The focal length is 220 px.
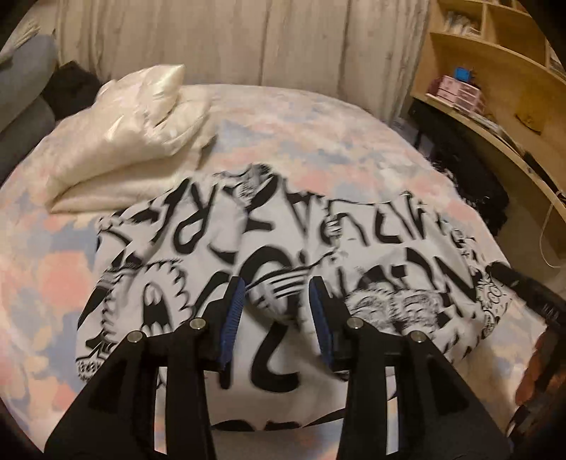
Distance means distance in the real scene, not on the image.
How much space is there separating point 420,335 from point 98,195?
38.8cm

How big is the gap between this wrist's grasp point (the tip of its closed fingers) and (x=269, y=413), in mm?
121

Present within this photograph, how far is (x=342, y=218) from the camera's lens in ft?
1.019

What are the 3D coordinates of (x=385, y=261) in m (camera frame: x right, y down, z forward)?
(0.139, 0.047, 0.266)

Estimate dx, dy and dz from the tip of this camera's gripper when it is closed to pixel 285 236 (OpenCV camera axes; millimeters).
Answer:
(5, -23, 136)

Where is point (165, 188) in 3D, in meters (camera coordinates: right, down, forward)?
(-0.167, -0.054, 0.280)

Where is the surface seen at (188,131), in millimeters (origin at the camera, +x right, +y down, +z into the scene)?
(-150, -152, 305)

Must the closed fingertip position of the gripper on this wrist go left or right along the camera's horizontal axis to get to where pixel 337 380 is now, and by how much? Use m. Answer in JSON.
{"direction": "right", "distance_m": 0.051}

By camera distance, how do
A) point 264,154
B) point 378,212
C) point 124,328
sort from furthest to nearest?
point 264,154
point 378,212
point 124,328

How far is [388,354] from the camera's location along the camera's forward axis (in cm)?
6.5

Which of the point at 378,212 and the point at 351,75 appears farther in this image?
the point at 351,75

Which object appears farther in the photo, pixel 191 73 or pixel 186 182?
pixel 191 73

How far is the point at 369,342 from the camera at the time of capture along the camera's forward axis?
0.231ft

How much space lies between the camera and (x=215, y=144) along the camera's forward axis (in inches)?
18.35

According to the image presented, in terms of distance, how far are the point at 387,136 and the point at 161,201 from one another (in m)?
0.874

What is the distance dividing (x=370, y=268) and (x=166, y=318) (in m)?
0.239

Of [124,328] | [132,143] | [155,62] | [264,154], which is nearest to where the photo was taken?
[124,328]

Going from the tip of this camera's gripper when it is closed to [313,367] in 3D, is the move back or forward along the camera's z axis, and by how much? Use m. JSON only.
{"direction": "forward", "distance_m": 0.036}

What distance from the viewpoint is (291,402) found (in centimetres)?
14.1

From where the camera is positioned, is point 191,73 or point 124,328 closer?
point 124,328

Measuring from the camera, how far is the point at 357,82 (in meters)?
1.137

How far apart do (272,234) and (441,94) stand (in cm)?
147.8

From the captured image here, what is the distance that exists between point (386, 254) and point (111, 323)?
34.1 cm

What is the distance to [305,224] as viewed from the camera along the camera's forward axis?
28.9 centimetres

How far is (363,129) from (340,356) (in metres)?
0.867

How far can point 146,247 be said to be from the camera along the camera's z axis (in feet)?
0.718

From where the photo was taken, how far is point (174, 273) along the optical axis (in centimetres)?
21.2
